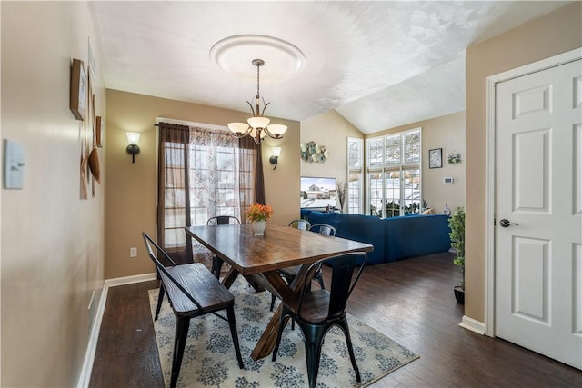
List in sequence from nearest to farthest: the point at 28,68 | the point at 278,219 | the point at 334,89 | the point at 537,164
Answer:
the point at 28,68, the point at 537,164, the point at 334,89, the point at 278,219

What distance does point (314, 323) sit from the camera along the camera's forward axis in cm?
164

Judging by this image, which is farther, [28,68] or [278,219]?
[278,219]

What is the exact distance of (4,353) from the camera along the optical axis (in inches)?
25.6

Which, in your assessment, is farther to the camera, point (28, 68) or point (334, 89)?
point (334, 89)

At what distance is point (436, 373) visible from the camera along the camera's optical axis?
1831mm

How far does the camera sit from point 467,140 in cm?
249

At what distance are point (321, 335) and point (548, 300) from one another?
180 cm

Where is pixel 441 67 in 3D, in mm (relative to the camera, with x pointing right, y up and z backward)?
(2865, 2407, -5117)

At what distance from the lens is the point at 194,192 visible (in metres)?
4.00

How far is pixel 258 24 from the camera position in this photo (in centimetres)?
218

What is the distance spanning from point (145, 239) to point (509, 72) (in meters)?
3.27

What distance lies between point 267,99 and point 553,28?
3.00m

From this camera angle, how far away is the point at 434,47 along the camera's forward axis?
2508 millimetres

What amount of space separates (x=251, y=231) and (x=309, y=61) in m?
1.88

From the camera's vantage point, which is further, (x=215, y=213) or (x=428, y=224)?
(x=428, y=224)

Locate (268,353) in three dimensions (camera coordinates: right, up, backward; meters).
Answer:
(-0.17, -1.18, -2.00)

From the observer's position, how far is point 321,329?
5.37 feet

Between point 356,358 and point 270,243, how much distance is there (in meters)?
1.07

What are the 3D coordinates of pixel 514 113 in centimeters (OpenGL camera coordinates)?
(183, 66, -221)

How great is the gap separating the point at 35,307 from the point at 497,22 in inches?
128

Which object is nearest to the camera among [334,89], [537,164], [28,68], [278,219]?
[28,68]

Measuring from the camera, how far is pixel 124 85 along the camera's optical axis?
3424 mm
